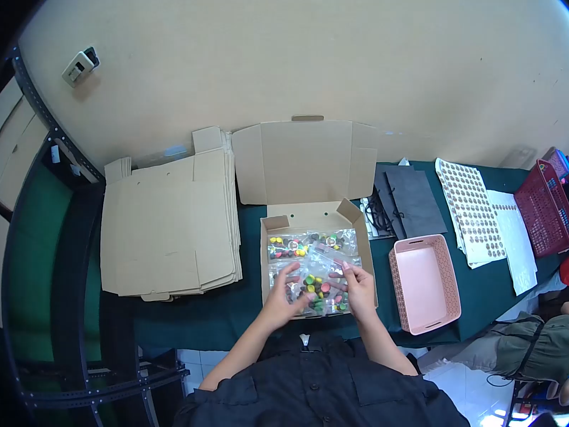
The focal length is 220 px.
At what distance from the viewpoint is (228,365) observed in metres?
0.354

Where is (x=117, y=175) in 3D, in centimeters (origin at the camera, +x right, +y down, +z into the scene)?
(-60.9, -13.9, 60.9)

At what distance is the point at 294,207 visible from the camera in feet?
2.634

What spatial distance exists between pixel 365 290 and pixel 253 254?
42.4 centimetres

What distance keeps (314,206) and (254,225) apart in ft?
0.752

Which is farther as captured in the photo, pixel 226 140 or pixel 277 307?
pixel 226 140

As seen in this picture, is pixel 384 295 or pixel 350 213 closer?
pixel 384 295

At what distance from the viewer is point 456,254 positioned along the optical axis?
63.4cm

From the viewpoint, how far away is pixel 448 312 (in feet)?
1.817

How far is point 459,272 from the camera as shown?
57.5cm

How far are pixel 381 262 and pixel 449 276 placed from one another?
27.6cm

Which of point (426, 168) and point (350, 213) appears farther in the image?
point (426, 168)

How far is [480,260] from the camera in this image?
2.043 feet

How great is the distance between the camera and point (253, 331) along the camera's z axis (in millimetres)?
387

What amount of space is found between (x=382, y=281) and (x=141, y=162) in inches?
38.84

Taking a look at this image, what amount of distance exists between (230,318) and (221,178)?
0.429 meters

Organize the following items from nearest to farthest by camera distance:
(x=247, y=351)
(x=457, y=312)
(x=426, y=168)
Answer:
1. (x=247, y=351)
2. (x=457, y=312)
3. (x=426, y=168)

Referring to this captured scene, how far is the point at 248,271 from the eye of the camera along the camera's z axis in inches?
27.13

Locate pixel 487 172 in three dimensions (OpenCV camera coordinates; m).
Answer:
(1.200, -0.257, 0.858)

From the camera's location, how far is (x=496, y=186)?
808 mm

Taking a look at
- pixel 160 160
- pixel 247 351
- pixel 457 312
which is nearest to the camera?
pixel 247 351

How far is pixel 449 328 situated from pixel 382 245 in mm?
424

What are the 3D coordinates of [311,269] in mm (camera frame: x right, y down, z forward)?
(86, 178, 676)
